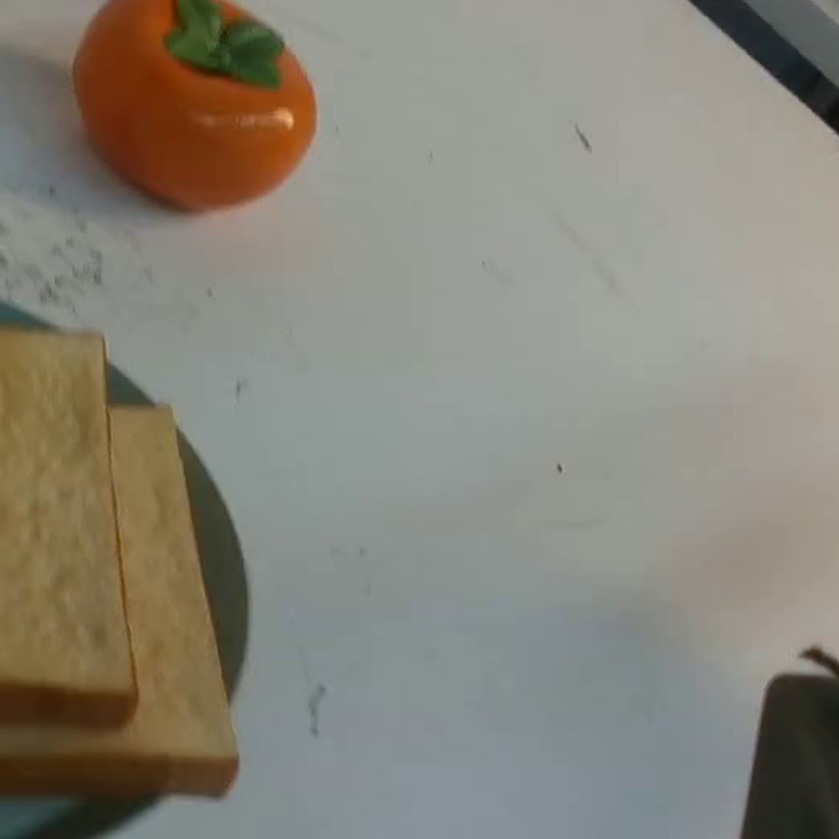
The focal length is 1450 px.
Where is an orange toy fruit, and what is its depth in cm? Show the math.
Pixel: (192, 86)
Edges: (89, 27), (291, 171)
Size in the image = sqrt((291 - 89)**2 + (171 - 27)**2) = 248 px
Actual size ~ 8.4 cm
Depth = focal length * actual size / size in the image = 1450 * 8.4 / 248 = 49.1 cm
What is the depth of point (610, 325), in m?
0.593
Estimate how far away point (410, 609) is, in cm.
42.9
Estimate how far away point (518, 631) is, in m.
0.444
